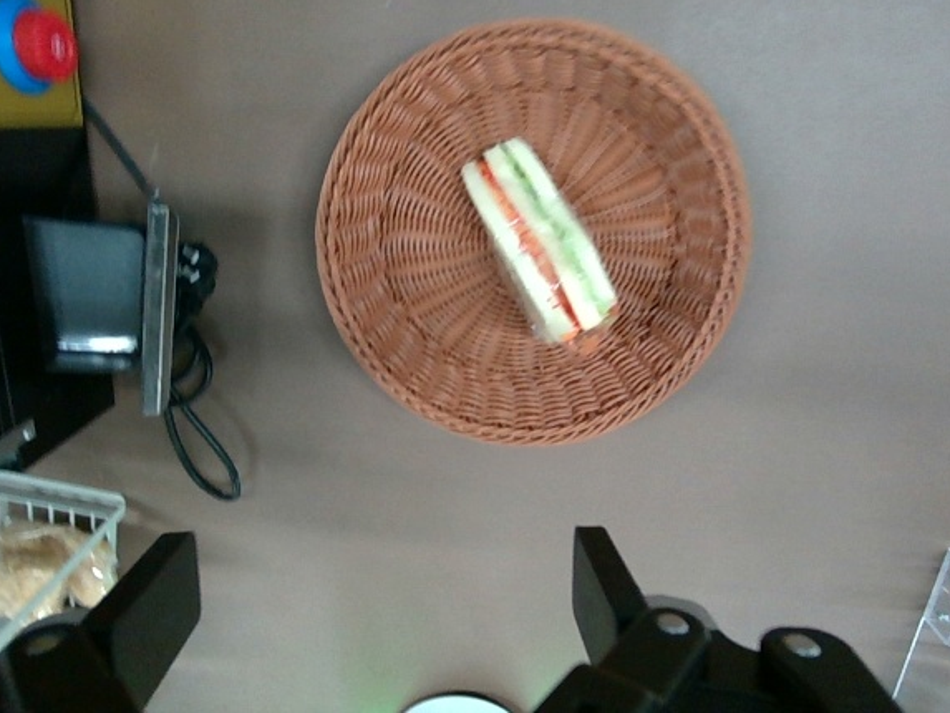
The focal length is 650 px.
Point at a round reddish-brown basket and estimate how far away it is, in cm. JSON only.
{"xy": [383, 300], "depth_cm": 48.8}
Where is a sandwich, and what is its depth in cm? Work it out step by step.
Position in the image: (542, 242)
Endpoints: (502, 258), (577, 221)
Apparent size = sqrt((577 - 502)^2 + (258 - 221)^2) = 84 px
Physical size: about 5.1 cm
Depth = focal length * physical size / apparent size = 650 * 5.1 / 84 = 39.5 cm
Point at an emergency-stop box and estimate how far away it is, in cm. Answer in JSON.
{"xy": [19, 19], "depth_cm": 38.8}
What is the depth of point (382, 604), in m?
0.607
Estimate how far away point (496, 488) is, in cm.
56.2
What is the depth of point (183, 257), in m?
0.478
